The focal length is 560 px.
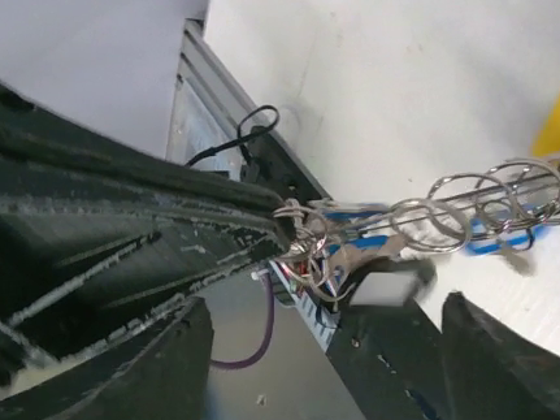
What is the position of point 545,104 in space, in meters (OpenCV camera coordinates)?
(0.140, -0.056, 0.287)

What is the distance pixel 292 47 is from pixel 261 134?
87 millimetres

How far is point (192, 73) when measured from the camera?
0.689 meters

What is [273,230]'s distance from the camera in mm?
158

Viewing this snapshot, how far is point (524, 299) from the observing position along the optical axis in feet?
1.009

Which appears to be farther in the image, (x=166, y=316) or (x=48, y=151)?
(x=48, y=151)

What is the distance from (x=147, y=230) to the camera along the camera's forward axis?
0.499ft

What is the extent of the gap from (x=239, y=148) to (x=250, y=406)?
0.979ft

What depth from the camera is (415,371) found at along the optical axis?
393mm

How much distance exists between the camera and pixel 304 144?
19.42 inches

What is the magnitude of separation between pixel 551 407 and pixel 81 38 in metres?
0.675

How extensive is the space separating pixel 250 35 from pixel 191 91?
0.528 feet

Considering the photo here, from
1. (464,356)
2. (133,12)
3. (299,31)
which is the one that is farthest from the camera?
(133,12)

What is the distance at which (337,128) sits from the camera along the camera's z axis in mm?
448

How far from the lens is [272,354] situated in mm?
586

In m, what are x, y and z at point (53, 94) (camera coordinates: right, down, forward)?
(-0.260, -0.133, 0.684)

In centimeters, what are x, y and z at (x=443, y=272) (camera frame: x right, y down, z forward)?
(10.9, 4.1, 36.2)

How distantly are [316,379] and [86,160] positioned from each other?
16.05 inches

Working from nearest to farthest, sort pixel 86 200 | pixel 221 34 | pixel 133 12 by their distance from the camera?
pixel 86 200, pixel 221 34, pixel 133 12

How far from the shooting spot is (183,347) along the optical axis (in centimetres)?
11.9

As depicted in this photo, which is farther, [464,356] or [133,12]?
[133,12]

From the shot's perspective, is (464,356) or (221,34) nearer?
(464,356)

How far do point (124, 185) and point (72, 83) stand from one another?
23.07 inches
